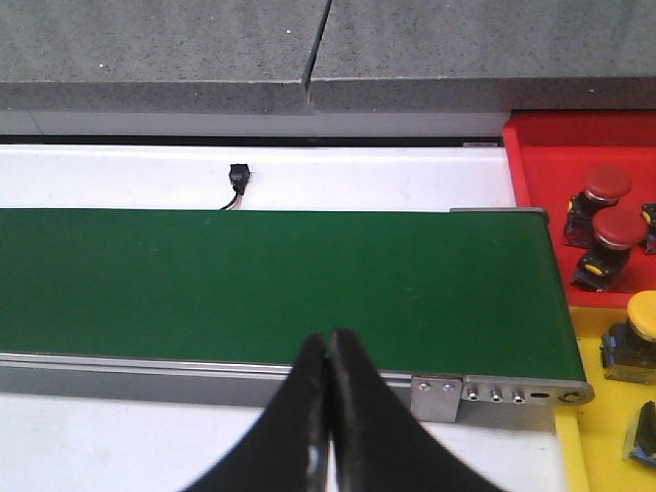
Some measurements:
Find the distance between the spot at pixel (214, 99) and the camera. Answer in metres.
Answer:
0.569
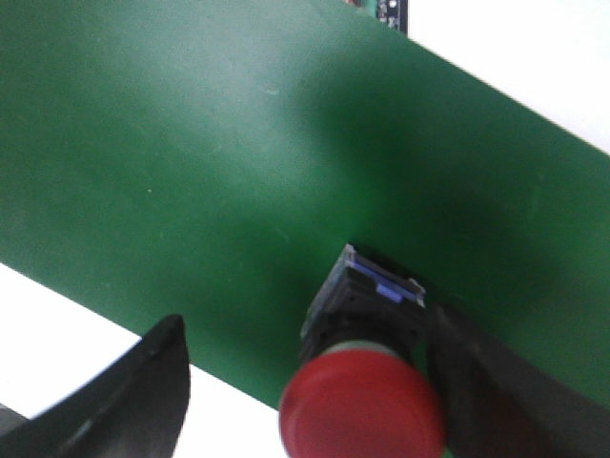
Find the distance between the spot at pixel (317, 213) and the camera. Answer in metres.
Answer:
0.171
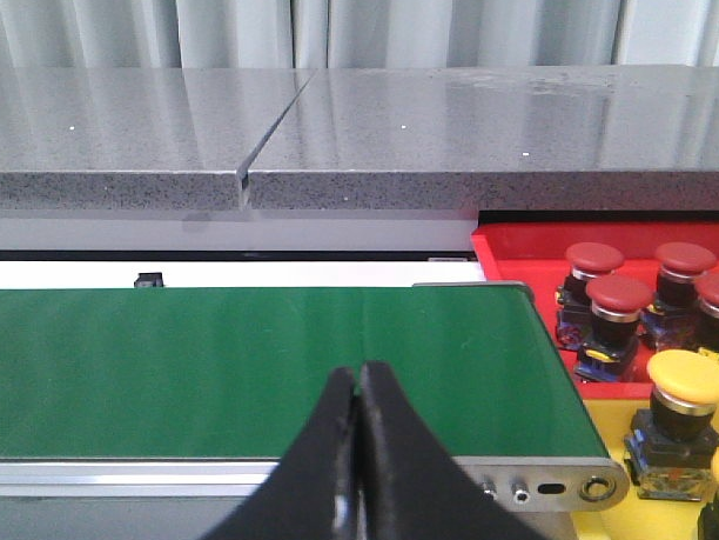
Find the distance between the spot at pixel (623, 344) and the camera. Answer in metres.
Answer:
0.365
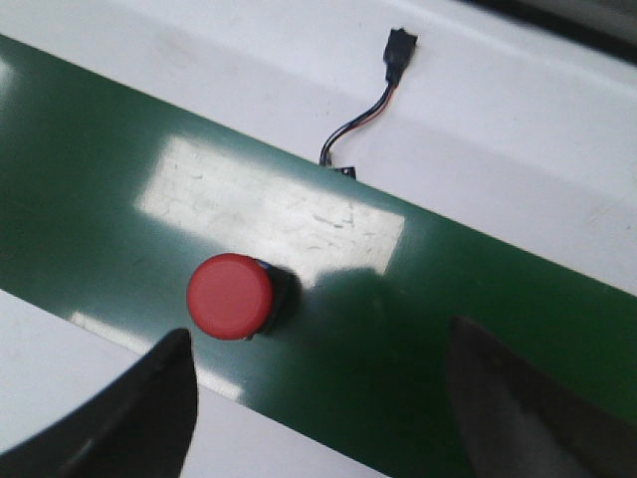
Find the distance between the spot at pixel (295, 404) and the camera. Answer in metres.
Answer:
0.276
